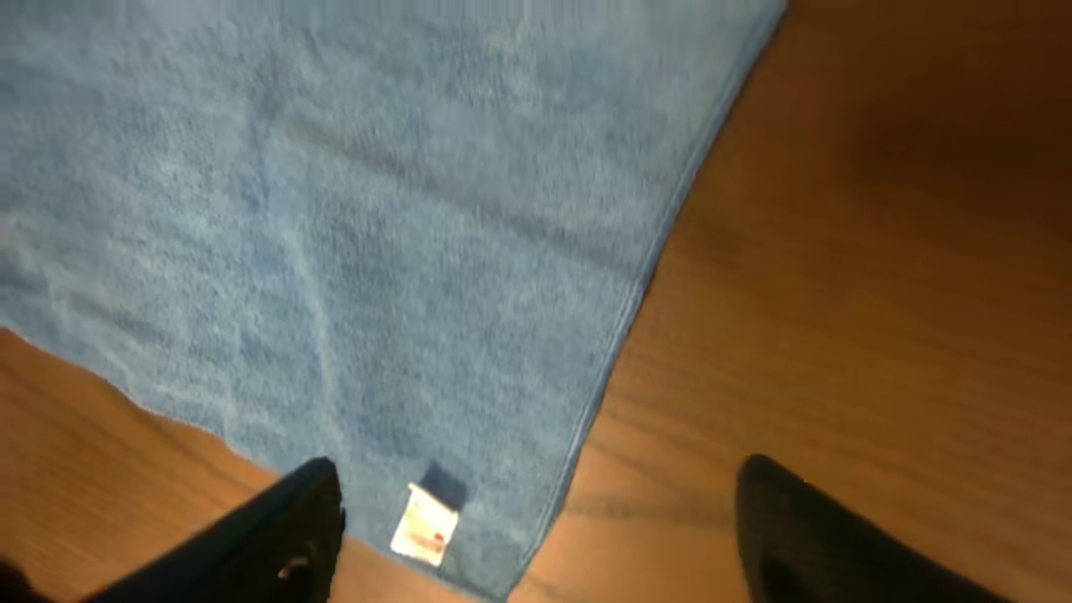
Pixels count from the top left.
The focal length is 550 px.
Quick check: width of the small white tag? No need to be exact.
approximately 22 millimeters
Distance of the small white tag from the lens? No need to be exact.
approximately 225 millimeters
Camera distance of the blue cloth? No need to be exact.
approximately 204 millimeters
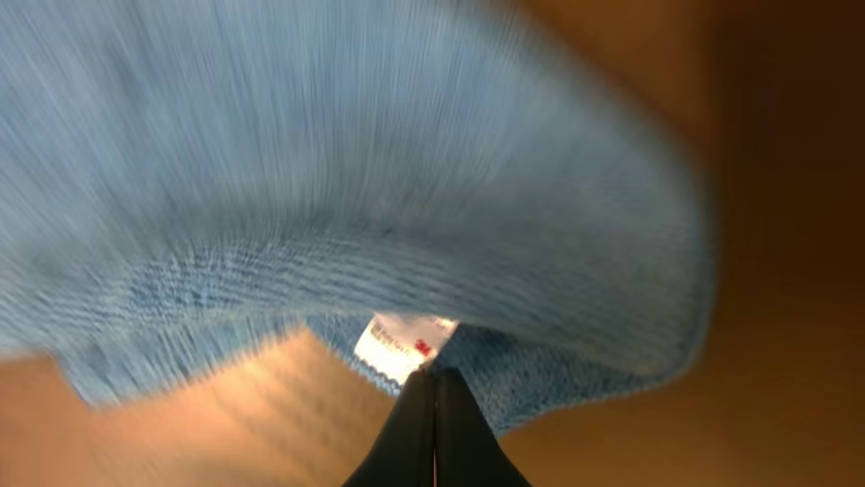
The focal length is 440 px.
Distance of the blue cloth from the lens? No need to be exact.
approximately 132 millimeters
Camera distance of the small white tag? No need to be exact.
approximately 137 millimeters
